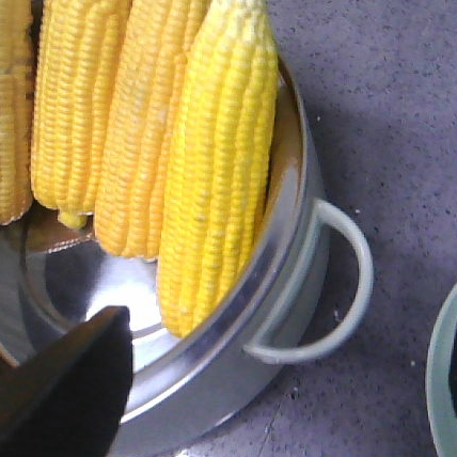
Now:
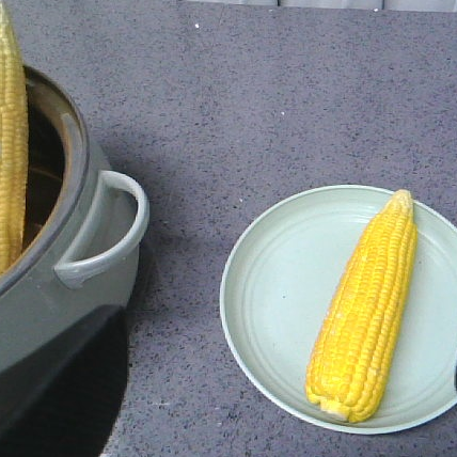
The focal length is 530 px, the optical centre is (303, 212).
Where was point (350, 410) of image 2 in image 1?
out of view
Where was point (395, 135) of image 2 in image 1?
out of view
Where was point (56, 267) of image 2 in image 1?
[246, 348]
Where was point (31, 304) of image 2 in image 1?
[209, 385]
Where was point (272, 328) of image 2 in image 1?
out of view
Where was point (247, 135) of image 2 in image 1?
out of view
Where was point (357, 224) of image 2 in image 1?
out of view
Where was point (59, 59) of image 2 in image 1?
out of view
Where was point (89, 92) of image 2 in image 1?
out of view
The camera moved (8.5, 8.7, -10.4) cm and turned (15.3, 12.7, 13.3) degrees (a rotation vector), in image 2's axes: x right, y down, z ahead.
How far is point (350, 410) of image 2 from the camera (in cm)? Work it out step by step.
Same point in image 1: out of view, so can't triangulate
Depth ≈ 32.4 cm
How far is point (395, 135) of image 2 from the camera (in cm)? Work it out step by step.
Same point in image 1: out of view, so can't triangulate
Depth ≈ 51.6 cm
